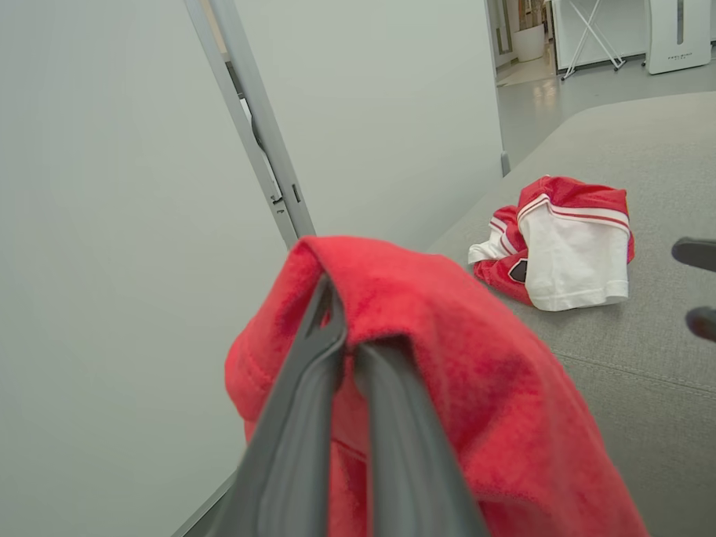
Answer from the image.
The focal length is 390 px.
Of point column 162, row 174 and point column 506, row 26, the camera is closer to point column 162, row 174.
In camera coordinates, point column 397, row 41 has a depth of 0.929 metres.
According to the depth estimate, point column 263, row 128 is 0.695 metres from the camera.
